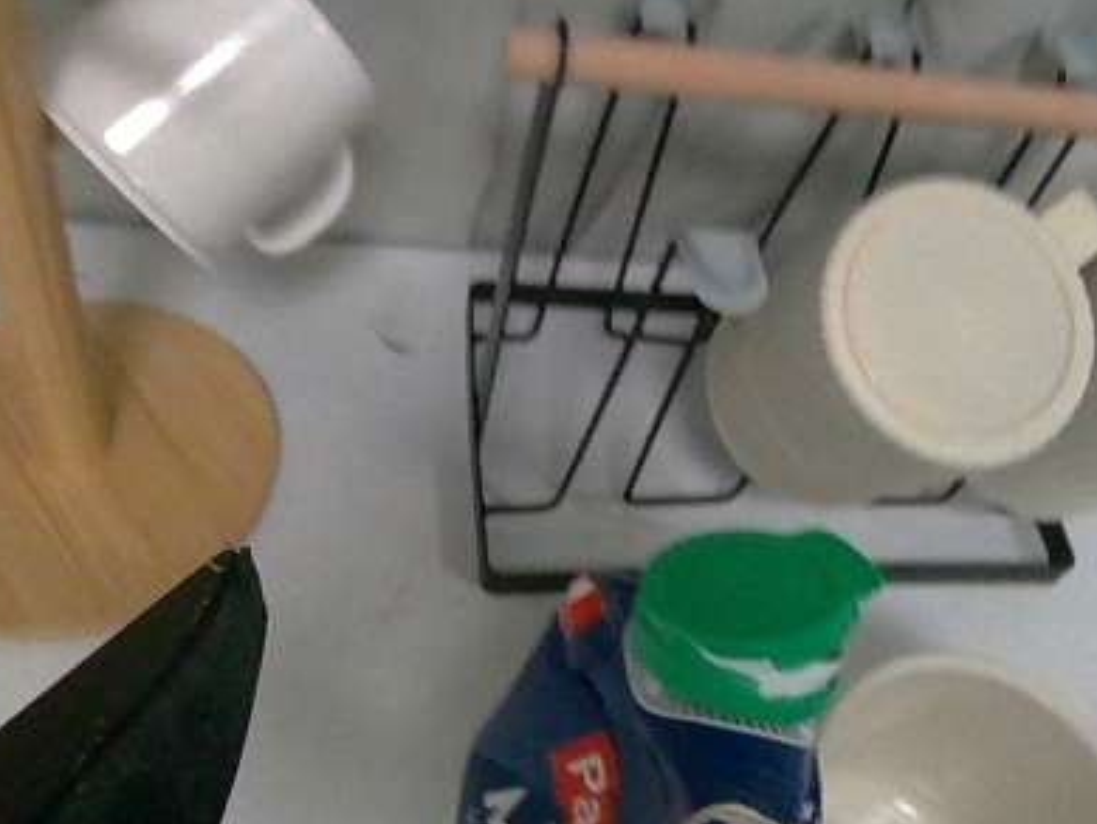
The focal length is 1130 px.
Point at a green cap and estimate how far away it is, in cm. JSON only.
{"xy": [743, 616], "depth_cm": 15.7}
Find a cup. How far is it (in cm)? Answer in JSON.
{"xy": [210, 88], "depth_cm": 27.8}
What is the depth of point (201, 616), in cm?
8.6
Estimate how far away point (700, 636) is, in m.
0.154
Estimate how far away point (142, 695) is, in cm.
7.8
